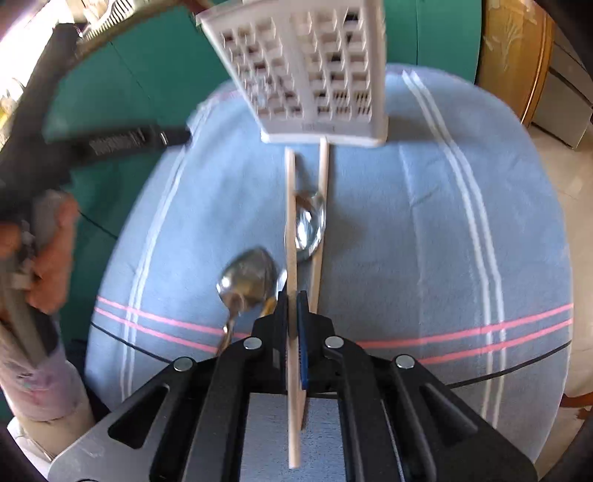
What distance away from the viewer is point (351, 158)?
0.202 meters

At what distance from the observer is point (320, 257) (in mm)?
166

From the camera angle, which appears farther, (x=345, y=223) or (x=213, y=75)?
(x=213, y=75)

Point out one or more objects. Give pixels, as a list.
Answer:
- wooden chopstick (291, 223)

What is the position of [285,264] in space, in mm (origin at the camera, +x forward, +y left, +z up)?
(173, 6, -18)

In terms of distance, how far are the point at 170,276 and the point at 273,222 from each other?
4.38 inches

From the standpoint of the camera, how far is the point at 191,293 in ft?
0.592

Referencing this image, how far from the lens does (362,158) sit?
7.85 inches

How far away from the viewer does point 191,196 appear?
232 mm

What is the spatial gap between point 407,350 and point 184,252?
205 mm

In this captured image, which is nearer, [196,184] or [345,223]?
[345,223]

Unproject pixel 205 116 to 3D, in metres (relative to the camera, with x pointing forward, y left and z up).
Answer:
(0.302, 0.137, 0.195)

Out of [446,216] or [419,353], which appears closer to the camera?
[419,353]

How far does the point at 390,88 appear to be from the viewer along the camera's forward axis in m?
0.229

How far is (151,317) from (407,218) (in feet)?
0.803

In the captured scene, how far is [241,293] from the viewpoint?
0.159 meters

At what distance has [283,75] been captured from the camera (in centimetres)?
15.5

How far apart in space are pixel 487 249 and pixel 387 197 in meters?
0.099
